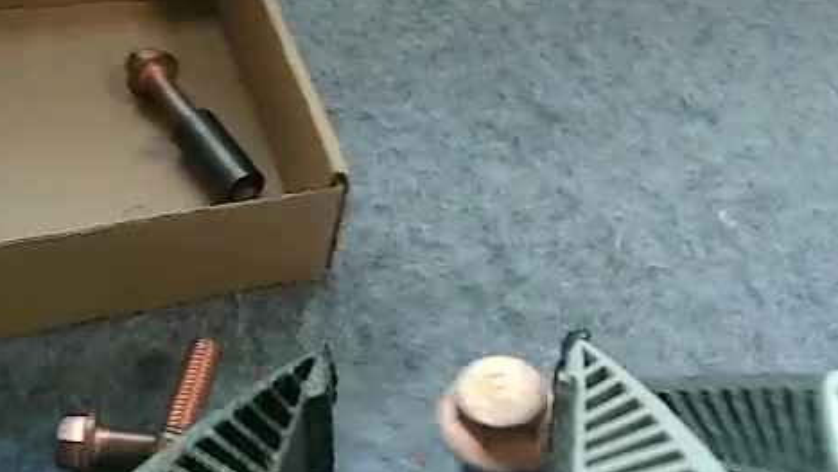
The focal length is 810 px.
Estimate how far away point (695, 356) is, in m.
0.28
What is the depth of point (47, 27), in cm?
31.6
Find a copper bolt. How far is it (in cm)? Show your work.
Pixel: (87, 447)
Edge pixels: (58, 442), (155, 442)
Span in pixels = 155 - 58 = 97 px
Physical span ~ 2.5 cm
Depth = focal length * physical span / span in pixels = 810 * 2.5 / 97 = 20.9 cm
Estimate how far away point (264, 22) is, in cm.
28.0
